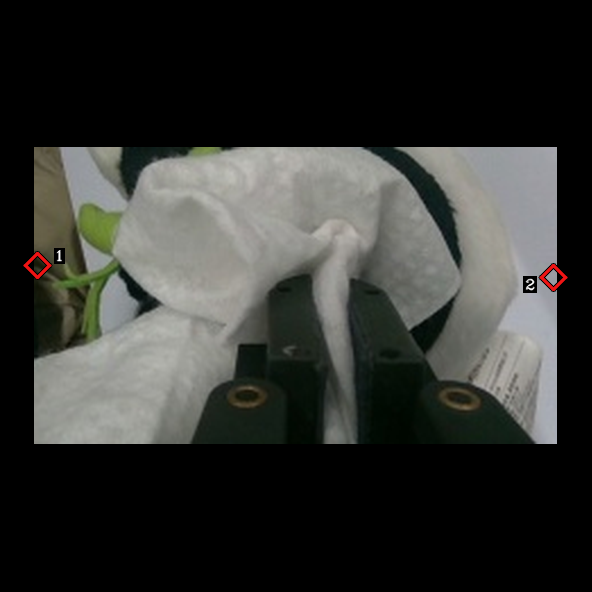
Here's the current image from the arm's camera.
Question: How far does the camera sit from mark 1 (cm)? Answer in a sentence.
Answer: The distance from the camera to mark 1 comes out to 39.2 centimeters.

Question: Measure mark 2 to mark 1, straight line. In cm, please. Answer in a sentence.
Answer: Mark 2 and mark 1 sit about 37.1 centimeters from each other.

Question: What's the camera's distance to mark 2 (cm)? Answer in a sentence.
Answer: The depth at mark 2 is 26.4 centimeters.

